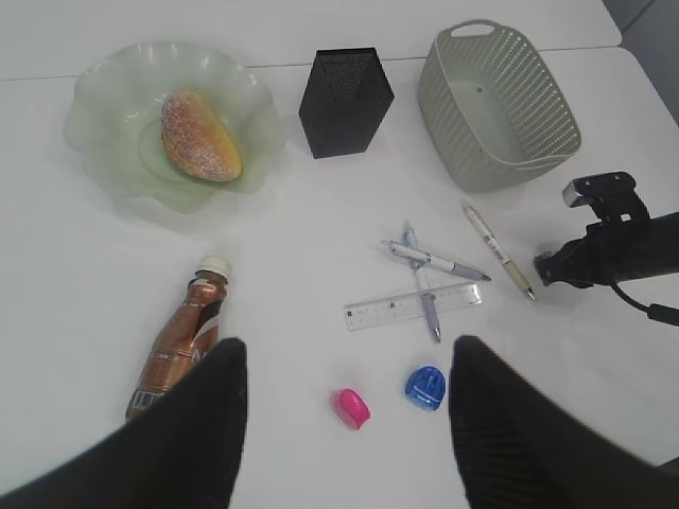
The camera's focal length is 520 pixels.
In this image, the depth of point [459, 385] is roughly 4.3 inches.
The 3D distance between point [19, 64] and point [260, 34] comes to 11.4 inches.
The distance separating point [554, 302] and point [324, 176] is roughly 12.7 inches.
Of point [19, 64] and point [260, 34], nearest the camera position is point [19, 64].
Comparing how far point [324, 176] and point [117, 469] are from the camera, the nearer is point [117, 469].
